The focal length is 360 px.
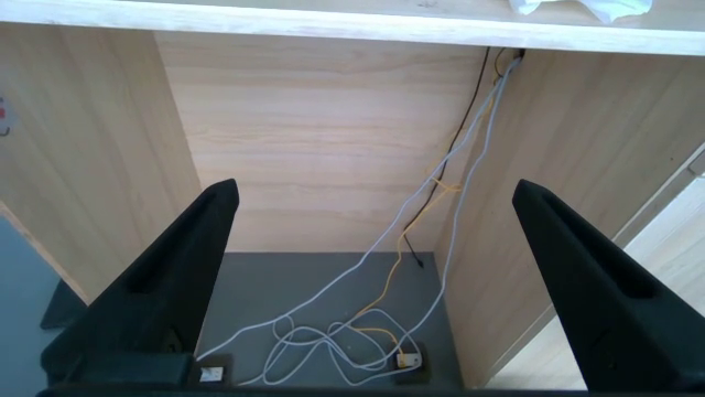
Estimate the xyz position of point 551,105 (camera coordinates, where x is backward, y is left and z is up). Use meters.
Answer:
(-0.647, -0.348, 0.181)

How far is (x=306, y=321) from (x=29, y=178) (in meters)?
0.776

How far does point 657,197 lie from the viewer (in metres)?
0.451

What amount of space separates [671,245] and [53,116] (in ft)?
2.652

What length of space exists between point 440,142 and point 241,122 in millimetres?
489

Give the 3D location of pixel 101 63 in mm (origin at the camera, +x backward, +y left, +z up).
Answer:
(-573, 386, 226)

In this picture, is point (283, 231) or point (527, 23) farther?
point (283, 231)

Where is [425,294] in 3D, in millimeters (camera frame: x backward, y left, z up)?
(-1155, -229, -267)

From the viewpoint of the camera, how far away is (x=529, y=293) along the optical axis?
0.714 m

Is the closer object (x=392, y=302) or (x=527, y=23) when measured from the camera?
(x=527, y=23)

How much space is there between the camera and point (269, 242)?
119.5 centimetres

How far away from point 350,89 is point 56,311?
1.003 m

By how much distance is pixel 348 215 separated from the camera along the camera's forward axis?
1122 millimetres

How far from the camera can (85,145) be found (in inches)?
21.23

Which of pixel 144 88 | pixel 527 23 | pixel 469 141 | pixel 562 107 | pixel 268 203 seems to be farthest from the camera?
pixel 268 203

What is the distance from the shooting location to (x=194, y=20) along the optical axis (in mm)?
254

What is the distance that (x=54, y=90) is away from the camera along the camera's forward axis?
478 millimetres

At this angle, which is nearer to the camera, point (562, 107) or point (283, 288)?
point (562, 107)

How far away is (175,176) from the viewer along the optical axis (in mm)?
839

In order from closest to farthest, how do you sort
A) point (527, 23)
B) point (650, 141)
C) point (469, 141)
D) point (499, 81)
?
point (527, 23) → point (650, 141) → point (499, 81) → point (469, 141)

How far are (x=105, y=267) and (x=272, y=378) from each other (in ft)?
1.854

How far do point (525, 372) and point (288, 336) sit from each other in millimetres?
609

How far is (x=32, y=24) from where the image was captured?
44.7 centimetres
